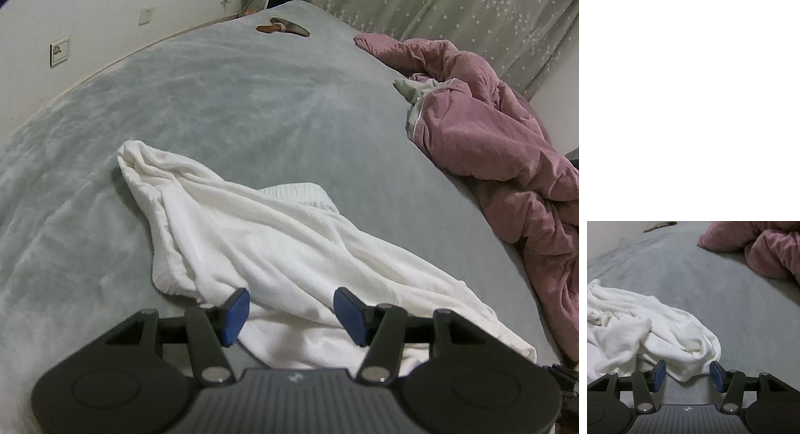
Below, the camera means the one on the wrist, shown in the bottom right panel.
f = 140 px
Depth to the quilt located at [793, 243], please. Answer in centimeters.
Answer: 19.0 cm
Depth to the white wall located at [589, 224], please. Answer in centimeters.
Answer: 79.4 cm
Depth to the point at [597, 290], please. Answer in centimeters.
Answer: 26.0 cm
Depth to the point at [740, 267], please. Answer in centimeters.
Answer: 33.2 cm
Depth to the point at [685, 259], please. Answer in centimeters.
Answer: 37.5 cm
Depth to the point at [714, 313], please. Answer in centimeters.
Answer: 23.7 cm
